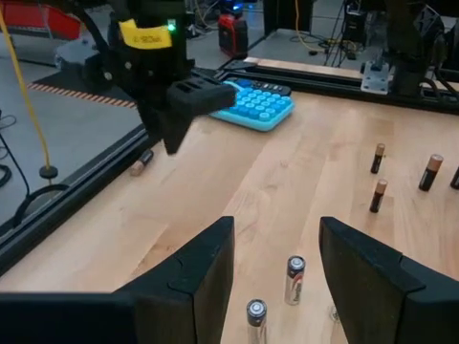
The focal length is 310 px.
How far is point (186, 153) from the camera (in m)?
0.460
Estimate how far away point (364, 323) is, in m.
0.074
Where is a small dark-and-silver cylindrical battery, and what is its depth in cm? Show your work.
Location: (436, 159)
Opposite edges: (422, 190), (438, 154)
Size in the image = sqrt((438 - 422)^2 + (190 - 154)^2) = 39 px
Physical size ≈ 5.0 cm
Depth = focal length * physical size / size in the image = 310 * 5.0 / 39 = 39.7 cm
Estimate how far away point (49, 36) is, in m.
3.173
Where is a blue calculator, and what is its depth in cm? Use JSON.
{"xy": [262, 109], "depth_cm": 51.8}
